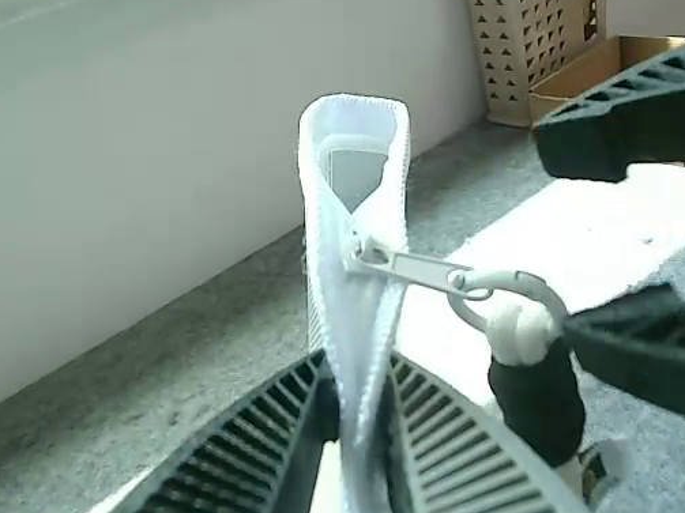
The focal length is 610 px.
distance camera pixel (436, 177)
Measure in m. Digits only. 0.650
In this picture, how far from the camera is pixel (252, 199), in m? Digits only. 0.557
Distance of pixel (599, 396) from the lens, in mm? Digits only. 344
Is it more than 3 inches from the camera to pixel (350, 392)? Yep
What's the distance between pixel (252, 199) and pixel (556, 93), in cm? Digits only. 36.1
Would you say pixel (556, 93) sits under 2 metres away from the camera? Yep
